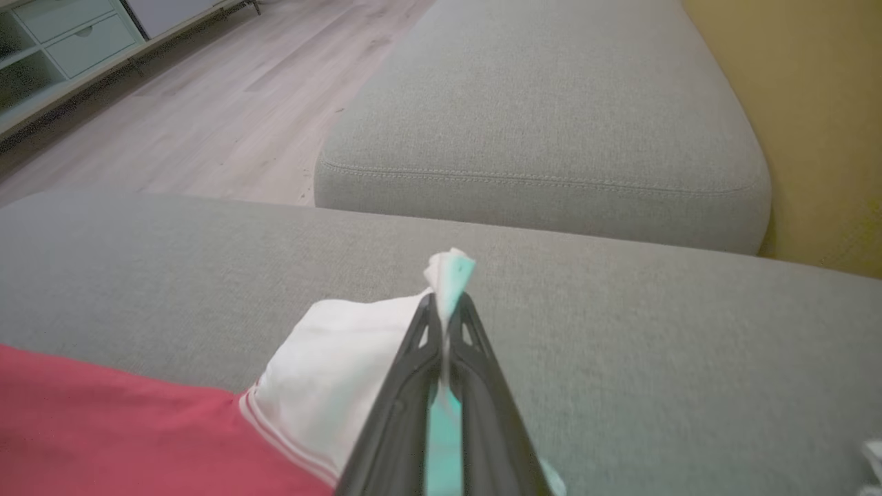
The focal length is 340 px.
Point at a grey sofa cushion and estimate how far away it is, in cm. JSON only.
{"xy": [543, 116], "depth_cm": 37.8}
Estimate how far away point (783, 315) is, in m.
0.190
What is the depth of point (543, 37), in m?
0.484
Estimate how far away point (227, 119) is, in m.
1.315
